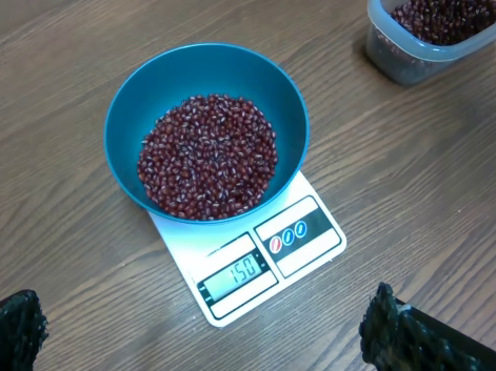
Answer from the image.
What is the projected distance from the fingertips to the white scale located at 242,258 along the approach direction? Answer: Approx. 0.190 meters.
How far the fingers are from the blue bowl located at 202,68? Answer: Around 0.276 meters to the blue bowl located at 202,68.
Check whether the end effector's approach axis comes within 0.05 meters of the white scale located at 242,258. Answer: No.
